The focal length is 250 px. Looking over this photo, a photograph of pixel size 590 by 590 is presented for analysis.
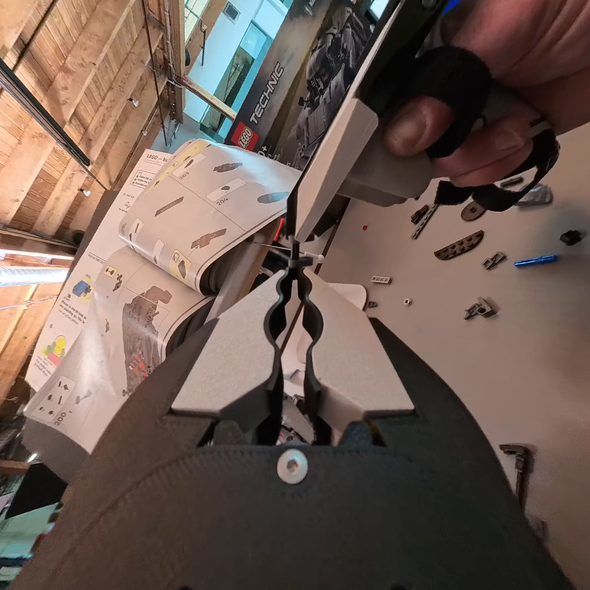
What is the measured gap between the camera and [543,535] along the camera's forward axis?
13.8 cm

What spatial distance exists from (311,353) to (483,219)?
0.266 metres

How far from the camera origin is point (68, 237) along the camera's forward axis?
4.805 metres

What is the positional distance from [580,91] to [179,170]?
15.54 inches

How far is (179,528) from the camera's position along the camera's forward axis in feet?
0.136

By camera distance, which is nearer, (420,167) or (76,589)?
(76,589)

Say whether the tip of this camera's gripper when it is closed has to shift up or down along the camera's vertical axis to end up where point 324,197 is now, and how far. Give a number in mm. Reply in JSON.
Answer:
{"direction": "up", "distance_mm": 32}

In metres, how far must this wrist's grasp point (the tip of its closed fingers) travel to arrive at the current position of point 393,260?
0.227

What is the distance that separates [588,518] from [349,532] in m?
0.184

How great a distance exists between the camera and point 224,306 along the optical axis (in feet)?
0.958

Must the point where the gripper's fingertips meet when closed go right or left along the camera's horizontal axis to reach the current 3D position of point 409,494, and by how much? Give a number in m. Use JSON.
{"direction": "right", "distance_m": 0.021}

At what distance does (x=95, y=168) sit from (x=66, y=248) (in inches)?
67.95

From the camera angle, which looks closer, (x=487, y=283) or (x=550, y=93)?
(x=550, y=93)

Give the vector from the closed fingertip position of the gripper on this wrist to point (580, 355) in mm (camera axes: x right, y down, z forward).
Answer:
(178, 53, 3)

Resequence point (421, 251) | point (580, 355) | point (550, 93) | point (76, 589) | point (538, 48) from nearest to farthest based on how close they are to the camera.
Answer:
point (76, 589)
point (538, 48)
point (550, 93)
point (580, 355)
point (421, 251)

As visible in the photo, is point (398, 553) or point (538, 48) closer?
point (398, 553)

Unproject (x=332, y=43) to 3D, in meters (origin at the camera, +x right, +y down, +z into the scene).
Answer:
(0.072, -0.481, 0.473)

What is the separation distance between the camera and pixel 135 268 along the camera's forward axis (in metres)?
0.330

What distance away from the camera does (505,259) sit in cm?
21.5

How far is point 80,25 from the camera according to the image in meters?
3.328

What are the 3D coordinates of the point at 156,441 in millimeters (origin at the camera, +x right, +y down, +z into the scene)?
(-32, 34, 57)

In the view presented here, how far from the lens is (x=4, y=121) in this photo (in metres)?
2.969

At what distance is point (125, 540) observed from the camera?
0.040 metres

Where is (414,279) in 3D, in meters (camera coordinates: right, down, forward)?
(0.141, -0.019, 0.290)

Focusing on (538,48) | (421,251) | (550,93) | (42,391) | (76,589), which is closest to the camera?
(76,589)

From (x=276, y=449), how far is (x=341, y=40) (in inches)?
26.97

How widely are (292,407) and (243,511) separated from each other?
0.264m
